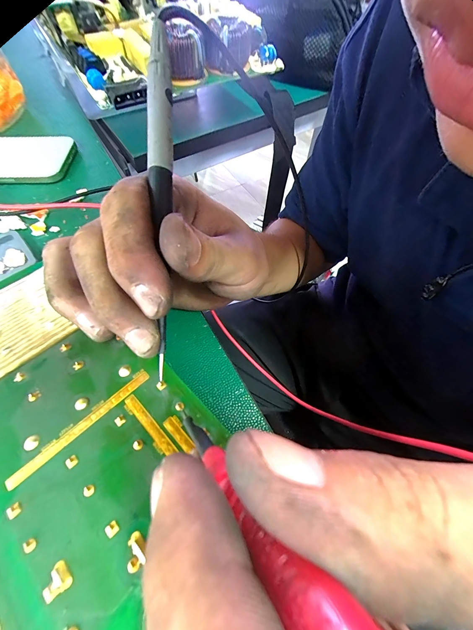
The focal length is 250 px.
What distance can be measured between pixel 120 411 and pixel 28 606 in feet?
0.157

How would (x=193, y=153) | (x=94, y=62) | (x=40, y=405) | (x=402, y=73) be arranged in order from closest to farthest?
(x=40, y=405) → (x=402, y=73) → (x=94, y=62) → (x=193, y=153)

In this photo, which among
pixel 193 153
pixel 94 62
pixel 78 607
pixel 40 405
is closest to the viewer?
pixel 78 607

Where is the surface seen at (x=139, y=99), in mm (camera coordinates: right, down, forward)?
(-90, -200, 234)

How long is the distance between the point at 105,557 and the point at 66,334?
0.250ft

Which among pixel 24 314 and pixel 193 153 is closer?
pixel 24 314

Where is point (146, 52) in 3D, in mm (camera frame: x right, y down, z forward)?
(-88, -255, 246)

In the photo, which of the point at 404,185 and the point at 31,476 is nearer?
the point at 31,476

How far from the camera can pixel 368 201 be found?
23.1 centimetres

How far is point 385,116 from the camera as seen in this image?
0.189 metres

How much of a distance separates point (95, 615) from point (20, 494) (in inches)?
1.51

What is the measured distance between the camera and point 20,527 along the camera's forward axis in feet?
0.234

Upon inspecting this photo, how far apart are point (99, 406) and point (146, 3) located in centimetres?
54.6

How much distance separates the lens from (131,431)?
8.6cm

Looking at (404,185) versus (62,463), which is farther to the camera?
(404,185)

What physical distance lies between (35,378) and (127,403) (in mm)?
37

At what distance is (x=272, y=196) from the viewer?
0.435 metres

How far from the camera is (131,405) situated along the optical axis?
0.090 m

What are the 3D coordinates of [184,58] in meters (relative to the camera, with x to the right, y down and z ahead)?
(-0.049, -0.244, 0.241)

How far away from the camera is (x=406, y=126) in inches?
7.02

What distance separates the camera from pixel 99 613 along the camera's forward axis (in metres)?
0.063

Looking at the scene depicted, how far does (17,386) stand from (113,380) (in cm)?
3.4

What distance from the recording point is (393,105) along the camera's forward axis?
18.2 centimetres
